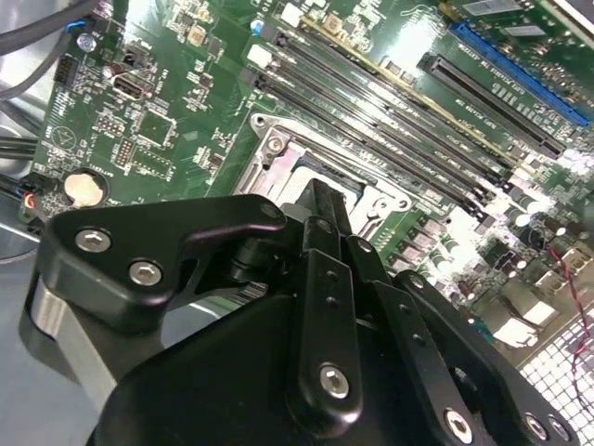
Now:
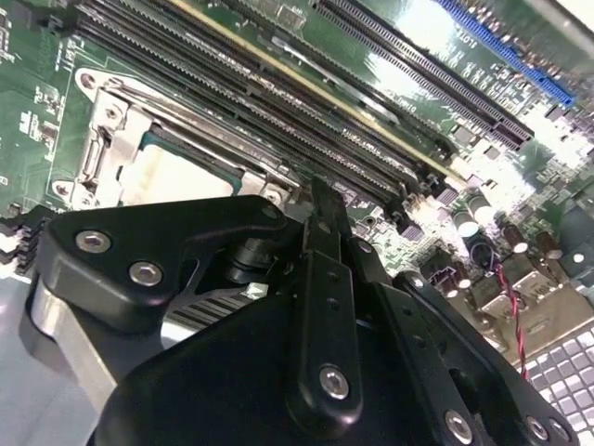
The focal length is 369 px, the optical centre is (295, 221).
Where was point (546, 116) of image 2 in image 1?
[569, 137]
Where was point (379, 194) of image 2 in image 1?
[460, 197]
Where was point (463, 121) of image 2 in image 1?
[516, 142]
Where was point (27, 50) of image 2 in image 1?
[218, 102]
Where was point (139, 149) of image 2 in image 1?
[291, 170]
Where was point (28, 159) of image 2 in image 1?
[191, 183]
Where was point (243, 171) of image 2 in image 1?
[364, 184]
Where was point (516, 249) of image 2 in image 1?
[558, 233]
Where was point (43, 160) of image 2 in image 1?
[203, 183]
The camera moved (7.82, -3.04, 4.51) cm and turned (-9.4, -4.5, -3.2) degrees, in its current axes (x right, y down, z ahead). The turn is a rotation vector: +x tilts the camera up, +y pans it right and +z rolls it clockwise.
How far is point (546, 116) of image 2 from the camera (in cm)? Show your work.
Match in image 1: (569, 137)
Lens distortion: small
Without the rotation = (569, 137) rotated by (9.4, 4.5, 3.2) degrees = (640, 81)
Shift in x = 640 - 546 = 94 px
Pixels from centre = 640 - 295 = 345 px
Depth = (focal length * move right - pixels from centre * move ahead) / shift = (369 * 7.82 - 345 * 4.51) / 94 = (2885.58 - 1555.95) / 94 = 1329.63 / 94 = 14.1 cm
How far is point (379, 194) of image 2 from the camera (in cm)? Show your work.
Match in image 1: (460, 197)
Lens distortion: small
Without the rotation = (460, 197) rotated by (9.4, 4.5, 3.2) degrees = (503, 144)
Shift in x = 503 - 379 = 124 px
Pixels from centre = 503 - 295 = 208 px
Depth = (focal length * move right - pixels from centre * move ahead) / shift = (369 * 7.82 - 208 * 4.51) / 124 = (2885.58 - 938.08) / 124 = 1947.5 / 124 = 15.7 cm
